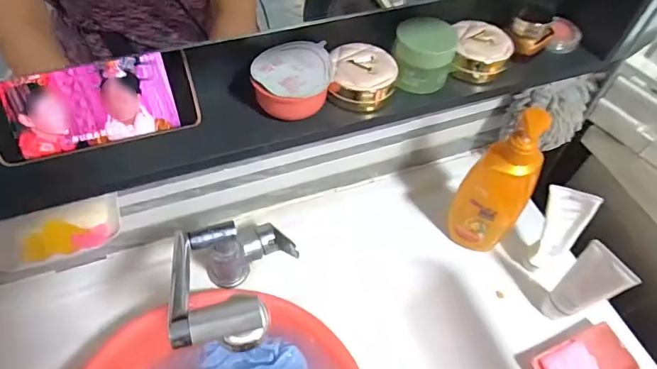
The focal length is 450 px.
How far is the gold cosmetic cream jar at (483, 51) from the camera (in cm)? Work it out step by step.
Edges: (480, 20), (480, 83)
Real span ≈ 7.0 cm
Span in the image = 83 - 20 = 63 px
Depth = focal length * real span / span in the image = 450 * 7.0 / 63 = 50.0 cm
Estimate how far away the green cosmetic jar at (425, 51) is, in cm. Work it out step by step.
Edges: (425, 17), (425, 94)
Real span ≈ 8.0 cm
Span in the image = 94 - 17 = 77 px
Depth = focal length * real span / span in the image = 450 * 8.0 / 77 = 46.8 cm
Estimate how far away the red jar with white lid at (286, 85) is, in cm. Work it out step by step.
Edges: (250, 79), (331, 79)
Real span ≈ 7.9 cm
Span in the image = 331 - 250 = 81 px
Depth = focal length * real span / span in the image = 450 * 7.9 / 81 = 43.9 cm
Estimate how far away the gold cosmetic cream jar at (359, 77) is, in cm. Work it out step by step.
Edges: (328, 85), (395, 85)
Real span ≈ 6.9 cm
Span in the image = 395 - 328 = 67 px
Depth = focal length * real span / span in the image = 450 * 6.9 / 67 = 46.3 cm
